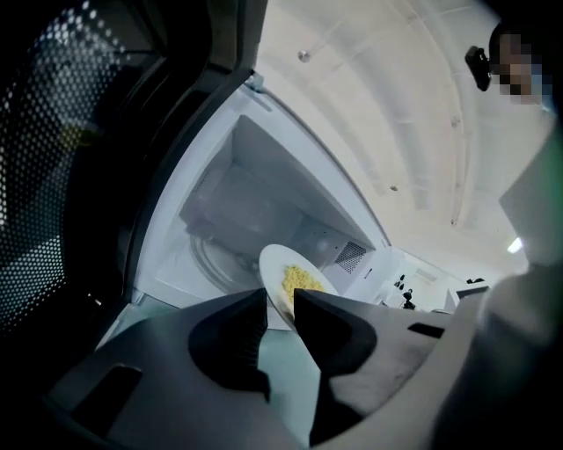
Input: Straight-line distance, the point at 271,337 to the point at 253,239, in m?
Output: That's roughly 0.280 metres.
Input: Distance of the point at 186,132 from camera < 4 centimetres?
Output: no
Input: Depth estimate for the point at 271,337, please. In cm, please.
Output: Maybe 18.2 centimetres.
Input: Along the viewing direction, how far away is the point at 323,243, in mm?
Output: Estimated at 324 millimetres.
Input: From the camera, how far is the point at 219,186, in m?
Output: It's roughly 0.326 metres from the lens.
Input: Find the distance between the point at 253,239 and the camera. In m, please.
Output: 0.414 metres.
